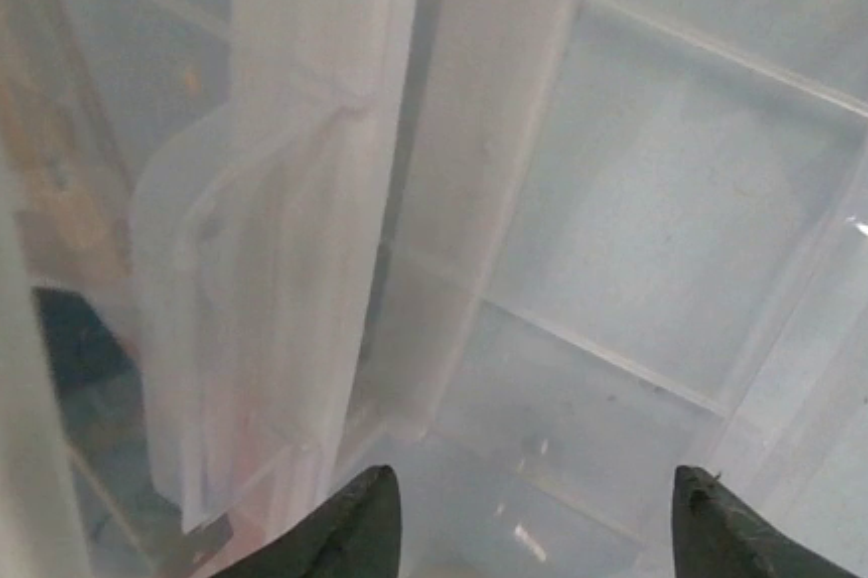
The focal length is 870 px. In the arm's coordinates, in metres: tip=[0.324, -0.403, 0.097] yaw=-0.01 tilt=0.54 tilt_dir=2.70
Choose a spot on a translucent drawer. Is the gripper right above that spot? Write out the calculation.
Translucent drawer: pixel (655, 234)
Going straight down, the gripper lands at: (696, 272)
Gap right in the image ≈ -0.011 m
Gap up in the image ≈ 0.008 m
Image right, in the arm's axes = (cos(yaw), sin(yaw)) = (cos(-0.01), sin(-0.01)) = (1.000, -0.010)
Image up, in the arm's axes = (-sin(yaw), cos(yaw)) = (0.010, 1.000)
Move = gap right × image right + gap up × image up = -0.011 × (1.000, -0.010) + 0.008 × (0.010, 1.000) = (-0.011, 0.008) m
New position = tip + move = (0.324, -0.403) + (-0.011, 0.008) = (0.313, -0.395) m
Distance to move = √((-0.011)² + 0.008²) = 0.014 m
Lined up (within 0.02 m)? 0.014 < 0.02, so yes
